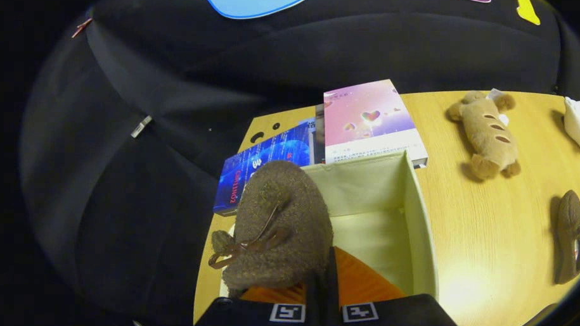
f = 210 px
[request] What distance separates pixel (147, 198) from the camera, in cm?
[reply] It's roughly 66.6 centimetres from the lens.
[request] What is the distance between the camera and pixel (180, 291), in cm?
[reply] I'd estimate 63.0 centimetres.
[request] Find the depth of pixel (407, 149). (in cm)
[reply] It's about 26.9 centimetres away.
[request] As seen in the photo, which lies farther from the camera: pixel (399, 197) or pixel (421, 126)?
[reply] Pixel (421, 126), by depth.
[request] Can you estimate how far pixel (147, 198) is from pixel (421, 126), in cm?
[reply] Roughly 93.4 centimetres.
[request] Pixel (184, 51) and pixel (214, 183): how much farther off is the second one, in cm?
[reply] Around 45.5 centimetres, I think.
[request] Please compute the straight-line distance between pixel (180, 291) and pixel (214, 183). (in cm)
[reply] My estimate is 62.4 centimetres.
